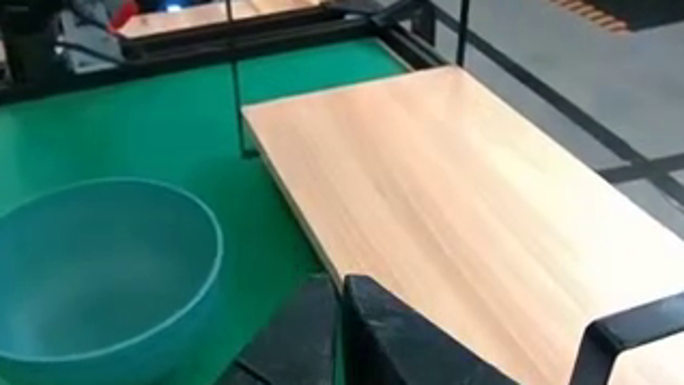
Query: is the shelf board near x=502, y=241 nearer to camera compared to pixel x=482, y=373
(Y/N)
Result: N.
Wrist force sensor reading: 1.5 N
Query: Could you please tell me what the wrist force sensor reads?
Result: 1.5 N
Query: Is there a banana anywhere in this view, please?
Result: No, there is no banana in view.
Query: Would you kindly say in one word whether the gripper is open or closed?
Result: Closed
Query: What's the straight distance from pixel x=248, y=297 over to pixel x=482, y=373? I need it in mm.
Result: I'd say 376 millimetres.
Query: How far from the camera would you say pixel x=422, y=289 is? I need it in mm.
Result: It's 384 millimetres away.
Query: Is pixel x=581, y=297 more in the foreground than pixel x=134, y=175? (Y/N)
Result: Y.
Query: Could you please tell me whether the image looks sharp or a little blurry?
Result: A little blurry
